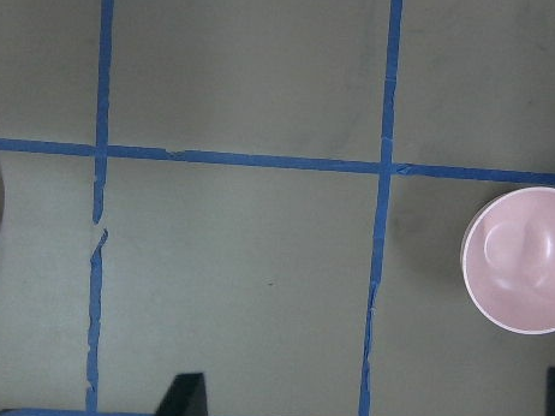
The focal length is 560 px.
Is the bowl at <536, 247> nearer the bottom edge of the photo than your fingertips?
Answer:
No.
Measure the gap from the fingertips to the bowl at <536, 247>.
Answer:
37.4cm.
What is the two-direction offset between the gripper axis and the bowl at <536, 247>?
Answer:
Right: 16.6cm, then down: 3.4cm.
